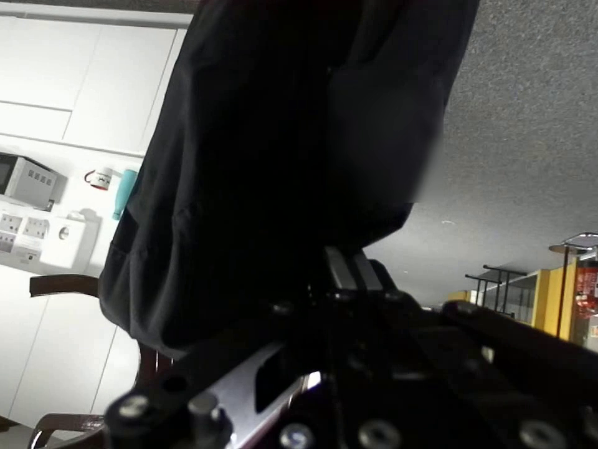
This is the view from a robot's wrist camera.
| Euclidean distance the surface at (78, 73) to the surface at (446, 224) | 4.1 m |
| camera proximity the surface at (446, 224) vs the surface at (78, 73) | the surface at (78, 73) |
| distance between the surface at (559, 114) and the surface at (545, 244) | 2.9 m |
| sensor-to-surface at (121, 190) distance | 2.1 m |
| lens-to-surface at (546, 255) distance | 5.5 m |
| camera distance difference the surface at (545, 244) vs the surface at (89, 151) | 2.9 m |
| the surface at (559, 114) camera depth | 2.5 m |
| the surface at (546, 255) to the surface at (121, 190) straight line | 5.2 m |
